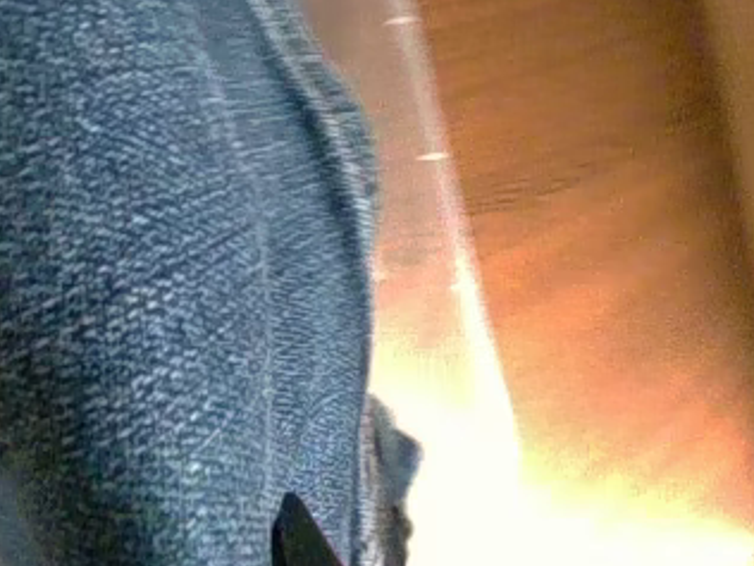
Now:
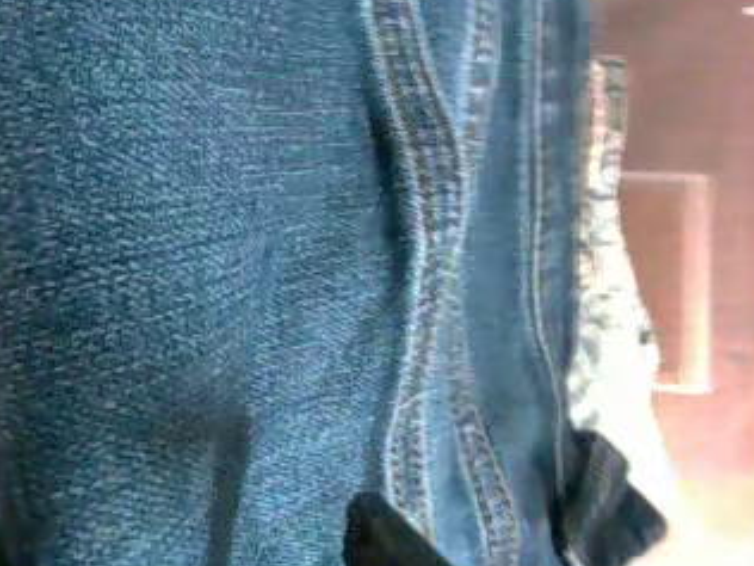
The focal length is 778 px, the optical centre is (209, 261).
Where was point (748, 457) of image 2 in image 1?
[428, 339]
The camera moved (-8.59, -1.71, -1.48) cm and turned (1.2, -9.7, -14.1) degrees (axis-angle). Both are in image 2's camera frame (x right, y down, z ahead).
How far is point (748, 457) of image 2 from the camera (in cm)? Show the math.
Match in image 1: (428, 339)
Lens distortion: small
Without the rotation = (428, 339) rotated by (-1.2, 9.7, 14.1) degrees = (548, 432)
Shift in x = 548 − 748 = -200 px
Pixels from centre = 548 − 209 = 339 px
Depth = (focal length × move right − pixels from centre × move ahead) ÷ shift = (778 × (-8.59) − 339 × (-1.48)) ÷ (-200) = (-6683.02 − (-501.72)) ÷ (-200) = -6181.3 ÷ (-200) = 30.9 cm
